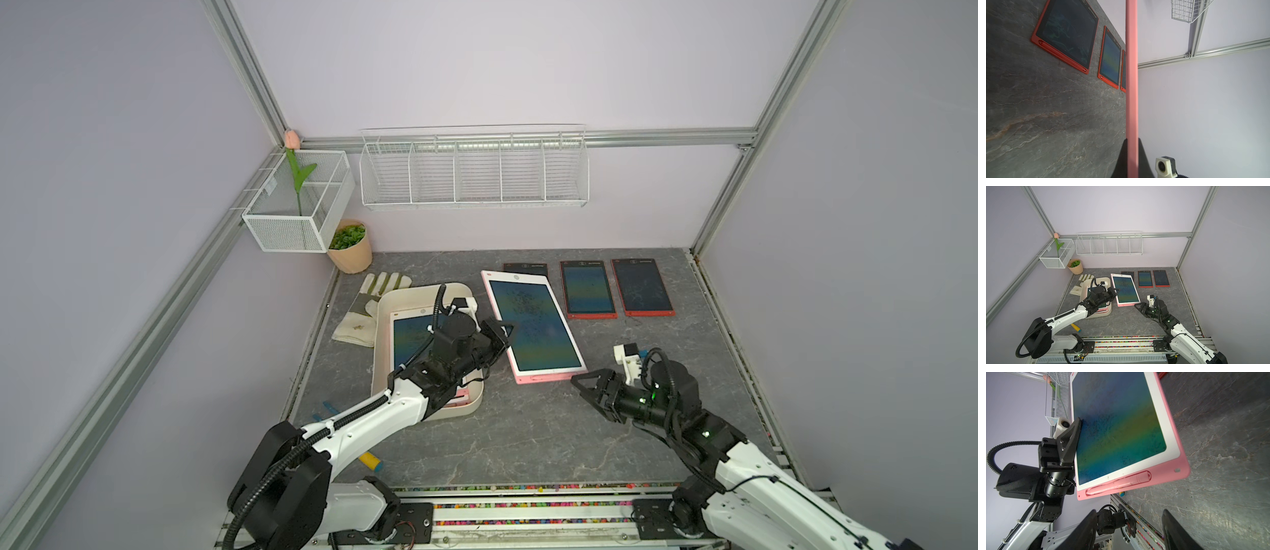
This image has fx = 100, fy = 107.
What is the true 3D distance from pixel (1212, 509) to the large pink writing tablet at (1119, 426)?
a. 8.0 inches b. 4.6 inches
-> a
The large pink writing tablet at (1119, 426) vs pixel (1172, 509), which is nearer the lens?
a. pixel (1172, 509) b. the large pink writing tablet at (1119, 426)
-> b
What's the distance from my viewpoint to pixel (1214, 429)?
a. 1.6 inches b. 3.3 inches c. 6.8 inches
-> c
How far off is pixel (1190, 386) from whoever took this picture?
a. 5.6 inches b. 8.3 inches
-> b
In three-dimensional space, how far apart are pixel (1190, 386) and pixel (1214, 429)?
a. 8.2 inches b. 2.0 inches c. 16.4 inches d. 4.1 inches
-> d
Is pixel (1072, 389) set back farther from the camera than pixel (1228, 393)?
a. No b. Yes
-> b
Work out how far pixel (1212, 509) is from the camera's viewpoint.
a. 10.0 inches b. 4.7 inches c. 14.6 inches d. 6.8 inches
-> d
